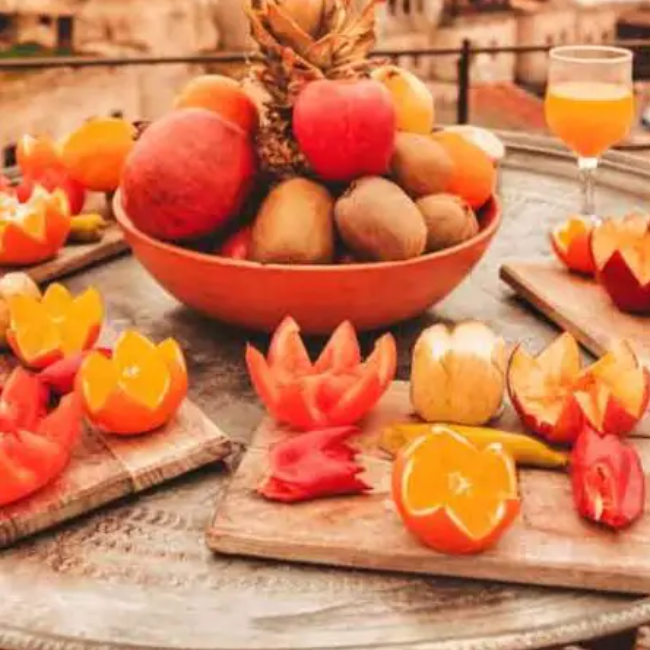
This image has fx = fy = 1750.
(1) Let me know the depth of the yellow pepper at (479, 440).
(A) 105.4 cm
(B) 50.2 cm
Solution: A
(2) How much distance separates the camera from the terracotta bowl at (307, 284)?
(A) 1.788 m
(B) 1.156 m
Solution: B
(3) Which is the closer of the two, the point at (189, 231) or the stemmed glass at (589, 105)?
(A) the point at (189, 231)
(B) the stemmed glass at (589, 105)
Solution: A
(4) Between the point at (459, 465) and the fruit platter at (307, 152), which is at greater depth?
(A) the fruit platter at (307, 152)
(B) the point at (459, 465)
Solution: A
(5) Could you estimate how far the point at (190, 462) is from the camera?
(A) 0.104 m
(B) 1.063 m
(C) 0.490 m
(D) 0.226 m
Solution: B
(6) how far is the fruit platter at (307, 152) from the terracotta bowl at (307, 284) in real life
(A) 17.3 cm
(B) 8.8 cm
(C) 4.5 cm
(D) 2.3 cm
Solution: B
